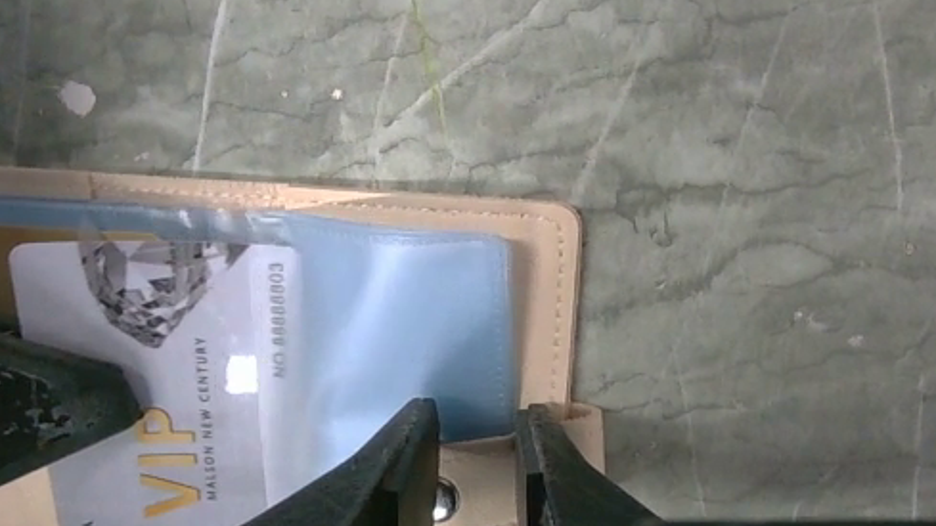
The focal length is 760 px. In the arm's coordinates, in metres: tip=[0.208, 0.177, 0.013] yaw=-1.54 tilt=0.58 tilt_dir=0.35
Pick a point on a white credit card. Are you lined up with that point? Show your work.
White credit card: at (198, 318)
Where the gripper would land: (493, 403)
Gap right in the picture ~ -0.062 m
Gap up in the picture ~ 0.016 m
Picture right, in the arm's axes = (cos(yaw), sin(yaw)) = (cos(-1.54), sin(-1.54)) = (0.031, -1.000)
Picture up, in the arm's axes = (-sin(yaw), cos(yaw)) = (1.000, 0.031)
Move = gap right * picture right + gap up * picture up = -0.062 * (0.031, -1.000) + 0.016 * (1.000, 0.031) = (0.014, 0.062) m
New position = tip + move = (0.208, 0.177) + (0.014, 0.062) = (0.222, 0.239) m
Distance to move = sqrt(0.014**2 + 0.062**2) = 0.064 m
Lined up (within 0.02 m)? 0.064 >= 0.02, so no
